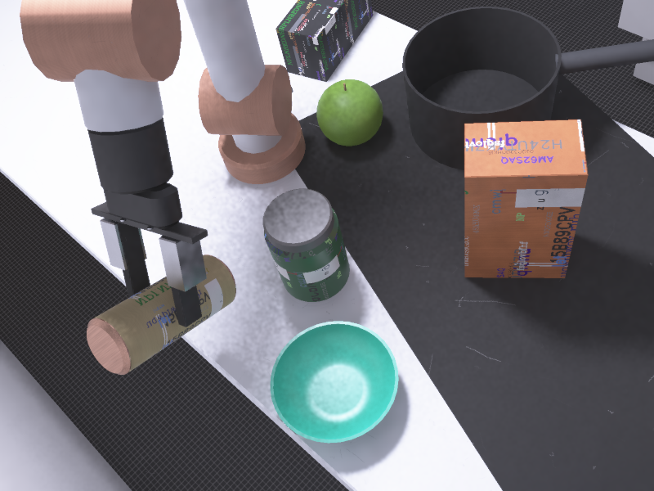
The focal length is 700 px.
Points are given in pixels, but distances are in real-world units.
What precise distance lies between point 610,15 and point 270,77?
148.7cm

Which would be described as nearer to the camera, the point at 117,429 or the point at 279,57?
the point at 279,57

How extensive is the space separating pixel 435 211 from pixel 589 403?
26.0 centimetres

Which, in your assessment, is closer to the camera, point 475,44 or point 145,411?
point 475,44

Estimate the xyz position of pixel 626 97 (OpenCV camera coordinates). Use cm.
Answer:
(74.0, -36.5, 173.3)

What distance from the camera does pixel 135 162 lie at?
53.0 cm

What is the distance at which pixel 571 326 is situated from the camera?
0.68m

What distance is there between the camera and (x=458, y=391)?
659 millimetres

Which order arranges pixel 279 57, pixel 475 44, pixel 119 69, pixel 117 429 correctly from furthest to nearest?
1. pixel 117 429
2. pixel 279 57
3. pixel 475 44
4. pixel 119 69

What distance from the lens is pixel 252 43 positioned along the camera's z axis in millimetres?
719

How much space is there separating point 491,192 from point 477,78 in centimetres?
32.0

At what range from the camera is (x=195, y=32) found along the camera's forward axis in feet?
2.31

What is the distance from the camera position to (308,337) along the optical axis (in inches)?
27.21

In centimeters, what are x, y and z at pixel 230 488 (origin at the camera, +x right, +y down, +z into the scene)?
(-18.7, 46.7, 135.0)

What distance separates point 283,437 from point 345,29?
82.0 centimetres

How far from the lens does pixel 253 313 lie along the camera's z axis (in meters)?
0.74

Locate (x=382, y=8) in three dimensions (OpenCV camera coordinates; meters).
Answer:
(0.163, -0.700, 2.074)

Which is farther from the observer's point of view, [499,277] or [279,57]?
[279,57]

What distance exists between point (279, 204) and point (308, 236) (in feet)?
0.16

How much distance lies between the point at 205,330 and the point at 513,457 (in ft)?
1.09

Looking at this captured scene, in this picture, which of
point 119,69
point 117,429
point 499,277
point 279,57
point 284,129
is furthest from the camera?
point 117,429

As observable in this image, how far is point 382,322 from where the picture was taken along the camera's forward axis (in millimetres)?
712

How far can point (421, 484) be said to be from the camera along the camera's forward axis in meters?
0.62
